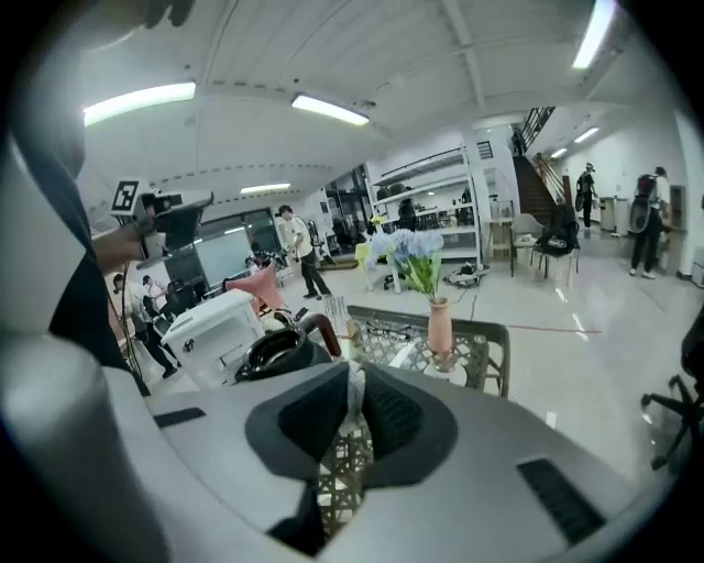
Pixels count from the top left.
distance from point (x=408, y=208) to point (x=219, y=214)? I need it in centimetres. 507.4 centimetres
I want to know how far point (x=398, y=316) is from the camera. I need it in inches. 21.8 inches
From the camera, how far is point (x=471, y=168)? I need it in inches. 84.6 inches
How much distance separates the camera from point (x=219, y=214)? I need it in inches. 150.7 inches
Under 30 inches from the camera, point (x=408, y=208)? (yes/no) no
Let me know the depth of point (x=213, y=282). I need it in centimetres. 390.0 centimetres
